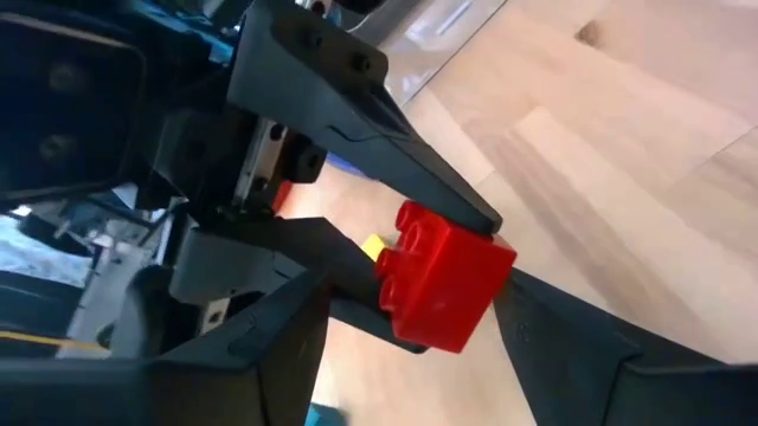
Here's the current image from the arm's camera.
<question>Judging by the image, how wide do you think the red block at (443, 272) is, in millimetres? Return JSON.</question>
<answer>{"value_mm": 32}</answer>
<question>What's the depth to the red block at (443, 272), in millimetres? Return JSON.</question>
<answer>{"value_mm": 91}</answer>
